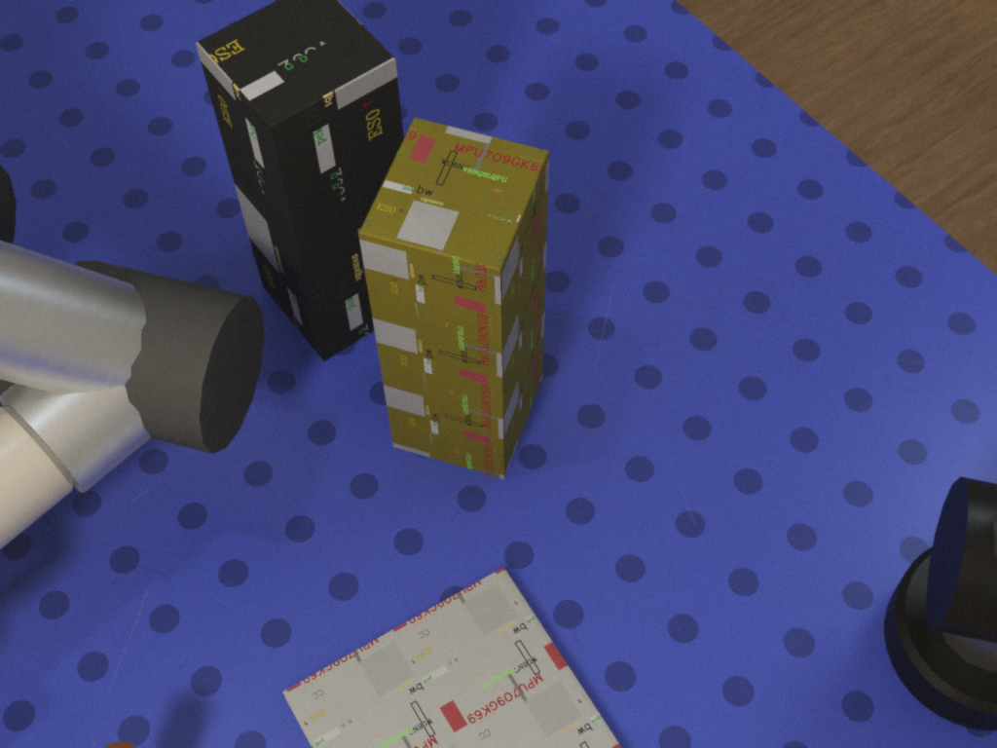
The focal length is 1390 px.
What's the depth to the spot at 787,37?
approx. 2.204 metres
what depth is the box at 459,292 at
approx. 0.658 metres
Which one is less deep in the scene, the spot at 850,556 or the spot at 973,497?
the spot at 973,497
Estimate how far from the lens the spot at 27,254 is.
approx. 0.639 metres
